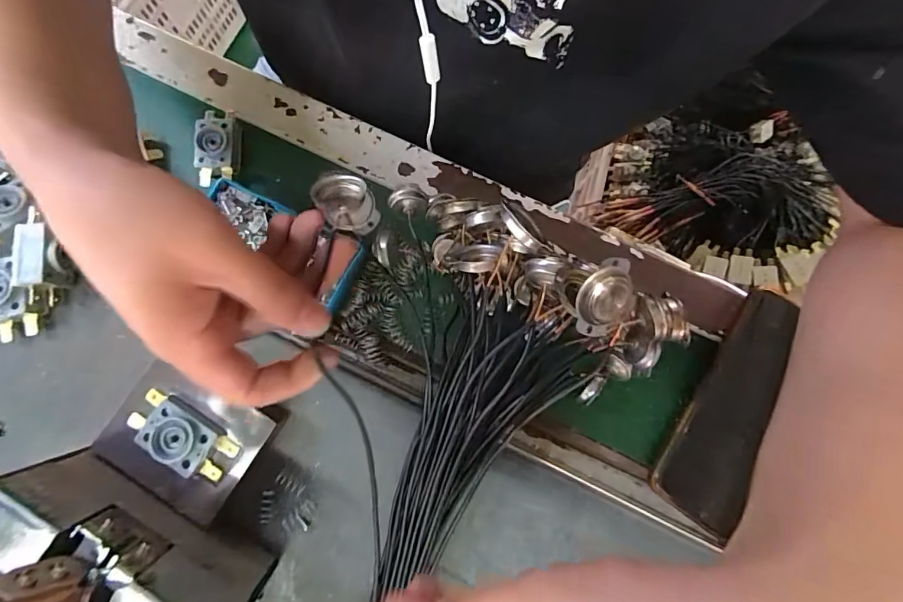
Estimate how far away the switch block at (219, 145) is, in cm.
33.7
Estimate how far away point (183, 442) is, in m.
0.243
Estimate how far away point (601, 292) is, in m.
0.193
